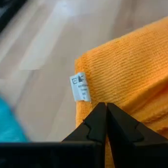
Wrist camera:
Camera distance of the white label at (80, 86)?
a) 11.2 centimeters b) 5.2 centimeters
a)
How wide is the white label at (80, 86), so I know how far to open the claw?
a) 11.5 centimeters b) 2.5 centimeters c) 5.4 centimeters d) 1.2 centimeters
d)
